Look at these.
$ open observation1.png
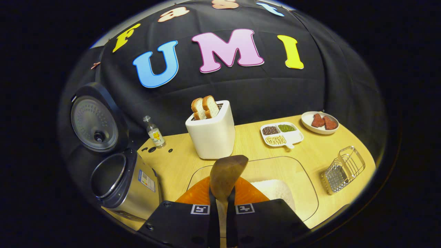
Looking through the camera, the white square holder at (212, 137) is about 321mm away.
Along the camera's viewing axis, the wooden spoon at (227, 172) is 94mm out.
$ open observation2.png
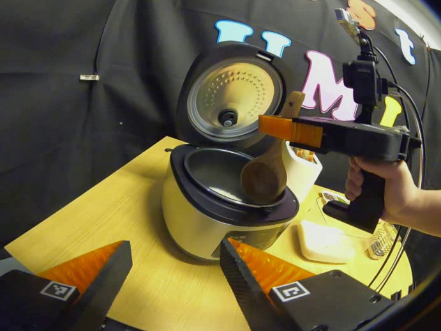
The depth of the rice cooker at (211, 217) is 267mm.
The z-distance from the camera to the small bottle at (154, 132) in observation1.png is 464mm.
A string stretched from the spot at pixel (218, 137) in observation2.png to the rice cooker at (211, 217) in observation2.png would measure 232mm.
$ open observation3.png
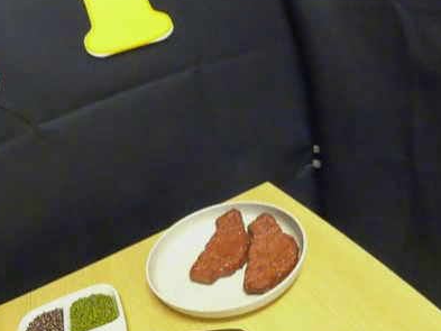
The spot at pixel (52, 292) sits 464mm from the camera.
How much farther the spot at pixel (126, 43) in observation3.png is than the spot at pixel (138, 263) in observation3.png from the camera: 86mm.
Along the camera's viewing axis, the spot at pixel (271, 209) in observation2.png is 307mm out.
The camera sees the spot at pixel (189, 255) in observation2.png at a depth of 334mm.
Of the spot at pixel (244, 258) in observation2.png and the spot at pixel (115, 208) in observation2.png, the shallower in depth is the spot at pixel (244, 258) in observation2.png.
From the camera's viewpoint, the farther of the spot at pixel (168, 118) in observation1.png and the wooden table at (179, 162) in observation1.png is the spot at pixel (168, 118) in observation1.png.
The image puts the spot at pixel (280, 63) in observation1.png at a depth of 485mm.
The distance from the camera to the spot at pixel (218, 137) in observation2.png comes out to 444mm.
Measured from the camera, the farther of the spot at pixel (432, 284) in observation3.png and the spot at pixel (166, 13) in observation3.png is the spot at pixel (432, 284) in observation3.png.
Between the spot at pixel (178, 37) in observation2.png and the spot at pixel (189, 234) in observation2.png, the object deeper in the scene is the spot at pixel (178, 37) in observation2.png.
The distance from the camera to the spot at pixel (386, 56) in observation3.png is 613mm.
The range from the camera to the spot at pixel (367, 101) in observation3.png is 690mm.
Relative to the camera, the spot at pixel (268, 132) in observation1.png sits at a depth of 430mm.
